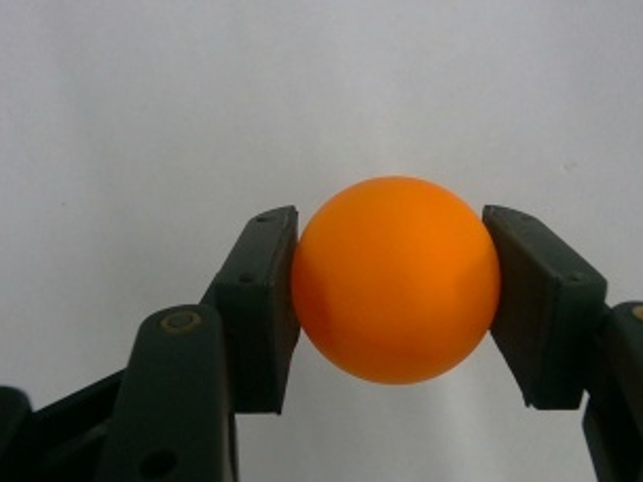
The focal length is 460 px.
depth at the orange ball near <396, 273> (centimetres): 9
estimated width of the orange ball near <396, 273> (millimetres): 42
